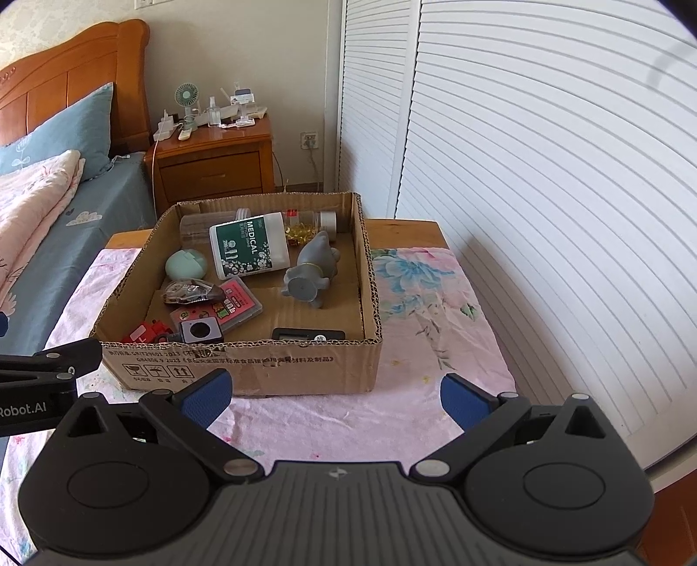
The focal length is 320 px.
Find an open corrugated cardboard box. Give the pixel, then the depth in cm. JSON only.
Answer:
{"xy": [244, 361], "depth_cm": 23.3}

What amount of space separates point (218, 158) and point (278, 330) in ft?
3.146

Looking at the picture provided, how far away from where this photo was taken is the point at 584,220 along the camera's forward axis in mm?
296

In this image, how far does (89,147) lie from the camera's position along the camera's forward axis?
32.05 inches

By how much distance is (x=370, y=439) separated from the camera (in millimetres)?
253

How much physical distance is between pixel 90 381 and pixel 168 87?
1.350m

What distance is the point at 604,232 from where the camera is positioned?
0.269 metres

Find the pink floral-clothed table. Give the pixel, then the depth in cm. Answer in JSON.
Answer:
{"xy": [435, 322], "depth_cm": 34.1}

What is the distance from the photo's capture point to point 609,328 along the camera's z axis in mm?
278

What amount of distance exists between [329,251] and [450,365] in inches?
6.58

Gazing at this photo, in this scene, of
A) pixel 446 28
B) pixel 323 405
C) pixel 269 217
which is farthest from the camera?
pixel 446 28

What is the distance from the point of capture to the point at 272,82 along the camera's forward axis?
3.904ft

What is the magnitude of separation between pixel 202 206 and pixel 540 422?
432 mm

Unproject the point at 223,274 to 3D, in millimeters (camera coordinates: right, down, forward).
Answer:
(-125, -26, 341)

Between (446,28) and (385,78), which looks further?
(385,78)

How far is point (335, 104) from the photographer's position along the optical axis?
1.316 meters

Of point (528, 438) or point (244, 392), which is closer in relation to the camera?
point (528, 438)

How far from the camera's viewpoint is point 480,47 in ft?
1.211

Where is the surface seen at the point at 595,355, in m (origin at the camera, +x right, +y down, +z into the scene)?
(0.316, 0.070, 0.301)
